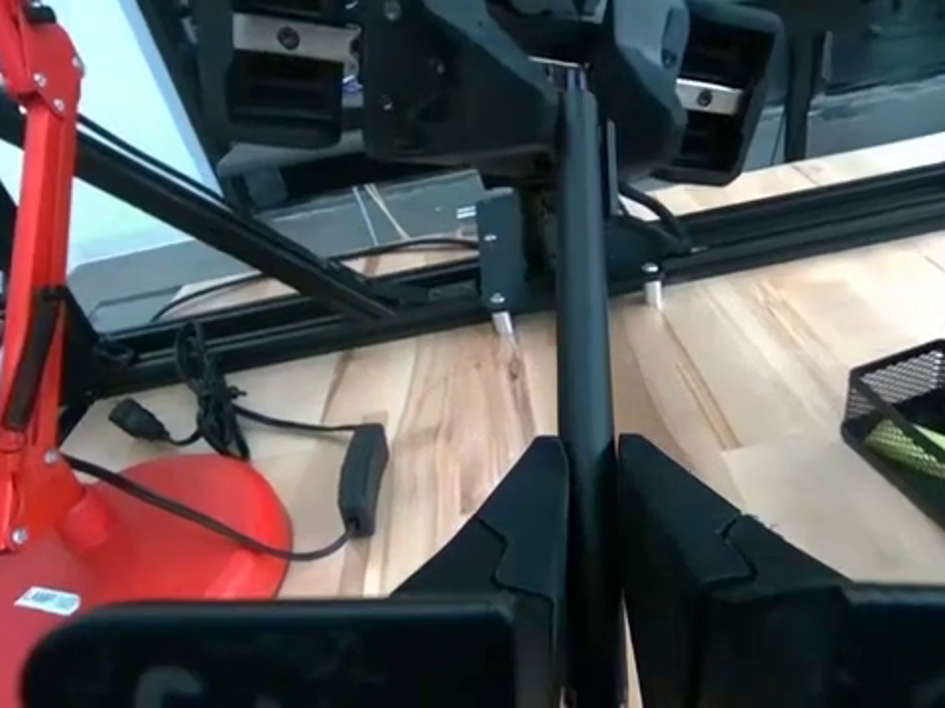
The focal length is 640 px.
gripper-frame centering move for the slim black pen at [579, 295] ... left: 0.1 inches; up: 1.0 inches
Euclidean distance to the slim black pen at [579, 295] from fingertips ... 1 inch
